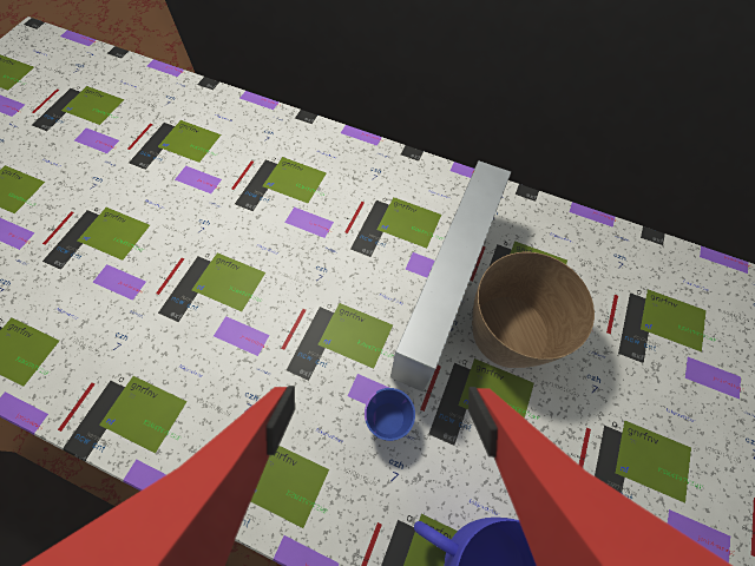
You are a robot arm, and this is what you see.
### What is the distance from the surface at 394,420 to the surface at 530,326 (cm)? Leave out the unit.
19.6

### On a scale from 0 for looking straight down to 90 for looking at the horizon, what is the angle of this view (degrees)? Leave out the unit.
25

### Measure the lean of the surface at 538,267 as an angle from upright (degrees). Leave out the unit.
6

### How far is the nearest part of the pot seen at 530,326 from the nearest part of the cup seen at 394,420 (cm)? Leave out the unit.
9.7

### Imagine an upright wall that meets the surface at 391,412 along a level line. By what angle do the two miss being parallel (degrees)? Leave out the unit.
89

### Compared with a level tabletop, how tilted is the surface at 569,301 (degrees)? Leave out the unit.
82

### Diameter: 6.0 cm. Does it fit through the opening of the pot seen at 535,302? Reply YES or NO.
YES

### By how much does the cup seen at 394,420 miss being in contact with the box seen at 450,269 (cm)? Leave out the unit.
1.7

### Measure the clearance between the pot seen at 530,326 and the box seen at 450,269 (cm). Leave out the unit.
1.1

